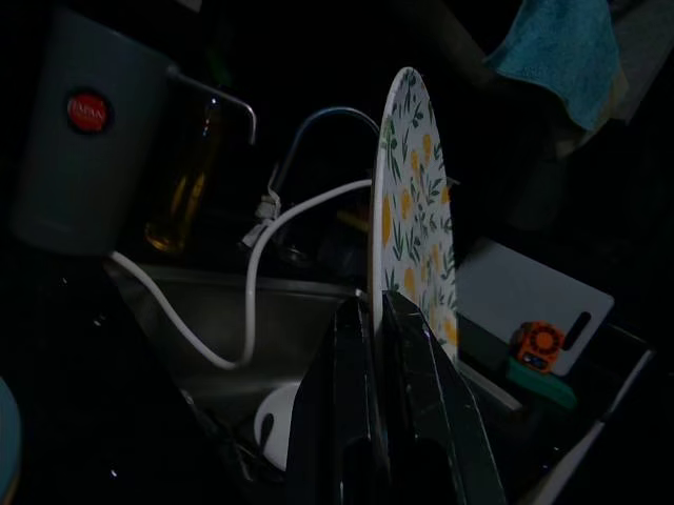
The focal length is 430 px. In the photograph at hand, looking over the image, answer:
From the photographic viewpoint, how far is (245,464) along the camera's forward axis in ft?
1.912

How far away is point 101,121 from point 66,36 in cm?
7.9

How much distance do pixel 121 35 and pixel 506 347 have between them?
83.2cm

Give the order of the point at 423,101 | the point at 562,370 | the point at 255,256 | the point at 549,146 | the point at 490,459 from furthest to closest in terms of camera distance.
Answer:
the point at 562,370 → the point at 549,146 → the point at 255,256 → the point at 423,101 → the point at 490,459

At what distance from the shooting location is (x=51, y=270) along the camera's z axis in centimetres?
42.2

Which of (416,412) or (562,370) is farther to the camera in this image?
(562,370)

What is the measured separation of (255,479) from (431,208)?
1.667 feet

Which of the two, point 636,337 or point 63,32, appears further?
point 636,337

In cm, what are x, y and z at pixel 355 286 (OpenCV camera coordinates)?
(2.9, 7.3, 87.9)

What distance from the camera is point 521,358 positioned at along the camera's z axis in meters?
0.746

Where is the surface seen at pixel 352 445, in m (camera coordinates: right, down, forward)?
(0.002, 0.029, 0.064)

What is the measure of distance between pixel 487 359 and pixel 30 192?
722 mm

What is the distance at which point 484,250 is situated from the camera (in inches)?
39.78

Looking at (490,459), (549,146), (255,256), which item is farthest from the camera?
(549,146)

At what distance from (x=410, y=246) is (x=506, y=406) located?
0.628m

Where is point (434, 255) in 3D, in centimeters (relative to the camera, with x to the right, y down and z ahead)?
(4.8, 0.2, 22.0)

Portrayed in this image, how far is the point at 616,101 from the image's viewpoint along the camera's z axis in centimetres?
75.5

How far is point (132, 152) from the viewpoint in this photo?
0.455 meters

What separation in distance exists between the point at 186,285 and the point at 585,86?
0.659 metres

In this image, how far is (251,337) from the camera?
0.490 metres

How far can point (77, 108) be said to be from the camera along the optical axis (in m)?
0.414

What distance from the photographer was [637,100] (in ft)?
2.695

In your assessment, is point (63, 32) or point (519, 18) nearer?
point (63, 32)
